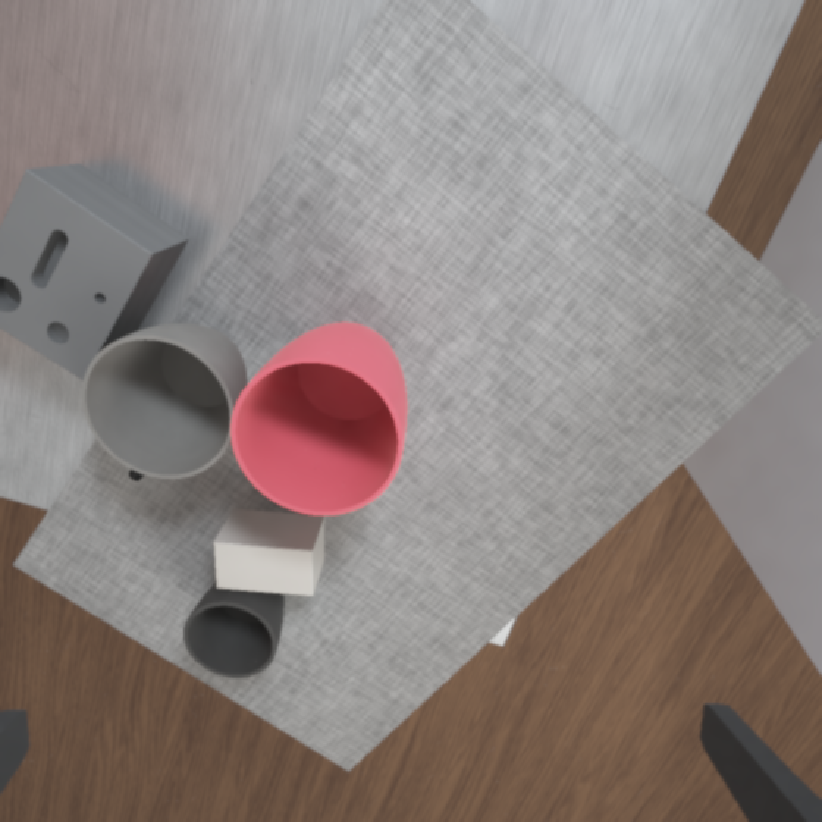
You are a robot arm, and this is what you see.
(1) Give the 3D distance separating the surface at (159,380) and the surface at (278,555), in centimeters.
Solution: 14
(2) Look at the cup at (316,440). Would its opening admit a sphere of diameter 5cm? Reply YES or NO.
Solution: YES.
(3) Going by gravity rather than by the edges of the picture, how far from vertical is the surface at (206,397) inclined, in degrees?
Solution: 90
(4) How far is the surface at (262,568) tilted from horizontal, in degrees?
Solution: 0
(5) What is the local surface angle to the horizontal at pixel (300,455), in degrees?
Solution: 85
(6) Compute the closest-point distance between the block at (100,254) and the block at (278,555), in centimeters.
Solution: 13
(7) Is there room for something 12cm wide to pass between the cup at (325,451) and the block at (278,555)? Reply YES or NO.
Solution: NO.
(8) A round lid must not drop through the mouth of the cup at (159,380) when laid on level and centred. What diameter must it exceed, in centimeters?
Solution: 8
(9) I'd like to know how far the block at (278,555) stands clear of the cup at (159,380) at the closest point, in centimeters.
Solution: 7
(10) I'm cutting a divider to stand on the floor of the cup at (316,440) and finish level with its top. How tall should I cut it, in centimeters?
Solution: 11
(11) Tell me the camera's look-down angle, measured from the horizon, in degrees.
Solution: 67
